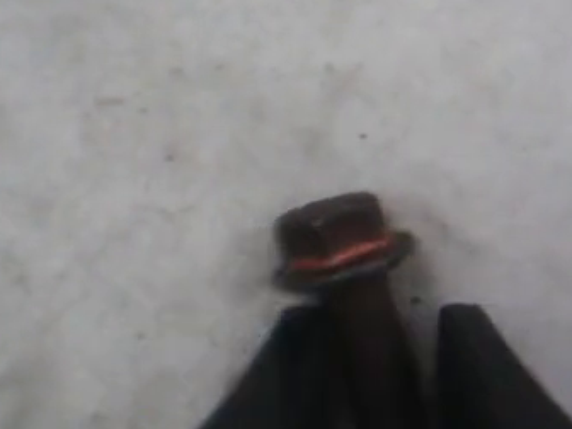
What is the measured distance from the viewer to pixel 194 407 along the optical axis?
0.422 ft

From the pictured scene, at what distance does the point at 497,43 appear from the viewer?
11.7 cm

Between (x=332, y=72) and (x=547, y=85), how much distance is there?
31 mm

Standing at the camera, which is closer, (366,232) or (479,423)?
(479,423)

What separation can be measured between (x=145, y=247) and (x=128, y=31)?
32mm

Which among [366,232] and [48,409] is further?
[48,409]

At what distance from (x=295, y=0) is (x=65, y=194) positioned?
44 millimetres

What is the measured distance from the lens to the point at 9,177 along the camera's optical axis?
0.129 meters

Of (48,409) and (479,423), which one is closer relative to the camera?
(479,423)

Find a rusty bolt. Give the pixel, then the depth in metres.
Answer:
(341,244), 0.110 metres

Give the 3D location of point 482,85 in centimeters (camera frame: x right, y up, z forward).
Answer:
(2.8, 1.9, 11.8)

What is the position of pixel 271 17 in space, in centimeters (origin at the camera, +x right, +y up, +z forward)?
(-0.2, 2.9, 12.1)

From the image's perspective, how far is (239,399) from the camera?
0.092 meters

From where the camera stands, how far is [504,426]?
8.4 cm

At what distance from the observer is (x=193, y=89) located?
124mm

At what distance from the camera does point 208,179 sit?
12.5cm

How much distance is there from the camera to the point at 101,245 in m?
0.128
